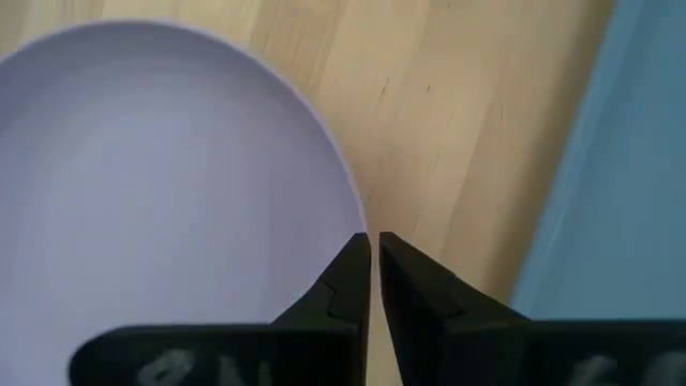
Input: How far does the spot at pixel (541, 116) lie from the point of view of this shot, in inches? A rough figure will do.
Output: 7 in
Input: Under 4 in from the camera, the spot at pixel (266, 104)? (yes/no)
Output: no
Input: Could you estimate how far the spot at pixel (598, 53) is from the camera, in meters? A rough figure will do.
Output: 0.17 m
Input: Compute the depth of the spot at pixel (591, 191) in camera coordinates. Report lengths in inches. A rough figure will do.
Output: 7 in
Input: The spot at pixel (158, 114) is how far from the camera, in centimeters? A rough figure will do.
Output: 20 cm
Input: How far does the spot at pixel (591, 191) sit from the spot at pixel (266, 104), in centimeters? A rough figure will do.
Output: 18 cm
